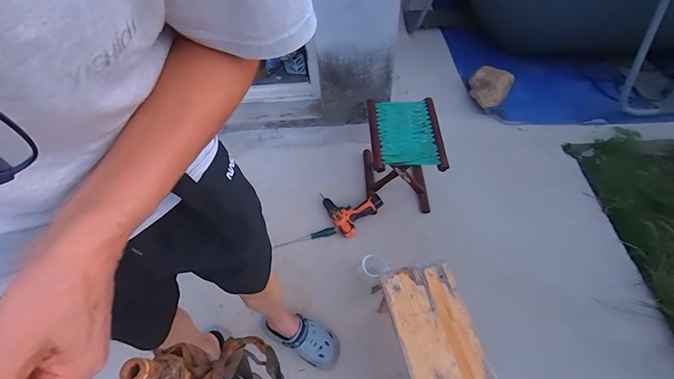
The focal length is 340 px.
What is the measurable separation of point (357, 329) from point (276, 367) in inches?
17.80

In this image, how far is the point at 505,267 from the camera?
1.165m

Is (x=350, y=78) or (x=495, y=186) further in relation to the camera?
(x=495, y=186)

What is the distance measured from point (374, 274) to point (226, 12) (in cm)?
87.6

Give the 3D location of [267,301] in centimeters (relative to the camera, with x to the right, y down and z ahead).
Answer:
(-16.6, 26.7, 80.4)

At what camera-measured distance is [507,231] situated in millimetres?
1218

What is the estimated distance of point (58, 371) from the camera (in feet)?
0.688

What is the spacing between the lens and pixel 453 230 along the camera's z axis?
123.6 centimetres

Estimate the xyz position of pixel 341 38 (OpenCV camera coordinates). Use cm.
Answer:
(1.3, -48.2, 108.2)

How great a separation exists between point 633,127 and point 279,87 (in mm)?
1435

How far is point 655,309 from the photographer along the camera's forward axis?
101.8cm

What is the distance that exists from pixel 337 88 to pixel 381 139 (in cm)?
28.5

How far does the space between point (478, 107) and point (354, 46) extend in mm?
608

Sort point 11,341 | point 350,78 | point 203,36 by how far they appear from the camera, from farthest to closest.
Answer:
1. point 350,78
2. point 203,36
3. point 11,341

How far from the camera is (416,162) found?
1038mm

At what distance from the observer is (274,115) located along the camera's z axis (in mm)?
1369

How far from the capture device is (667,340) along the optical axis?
3.231ft

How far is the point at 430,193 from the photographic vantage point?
4.252 ft

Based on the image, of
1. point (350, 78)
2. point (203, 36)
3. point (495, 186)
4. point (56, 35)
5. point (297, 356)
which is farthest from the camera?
point (495, 186)

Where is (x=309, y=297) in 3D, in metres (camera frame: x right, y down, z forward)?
(-0.089, 0.351, 1.099)

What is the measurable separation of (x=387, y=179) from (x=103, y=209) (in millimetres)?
1091

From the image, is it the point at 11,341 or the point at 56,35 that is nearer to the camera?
the point at 56,35

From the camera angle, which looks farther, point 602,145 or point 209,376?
point 602,145
